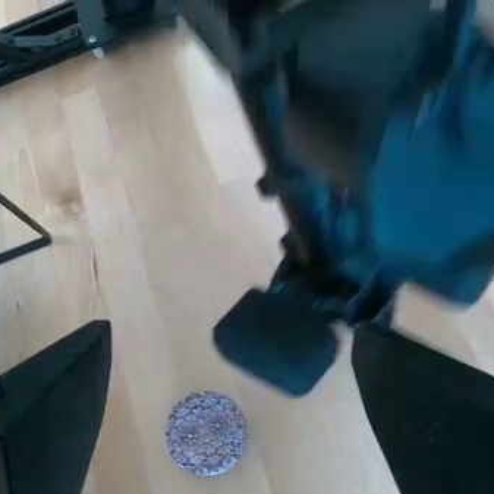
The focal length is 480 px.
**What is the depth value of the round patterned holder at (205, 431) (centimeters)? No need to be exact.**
roughly 37 cm

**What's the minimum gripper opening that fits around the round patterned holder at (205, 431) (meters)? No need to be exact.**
roughly 0.06 m

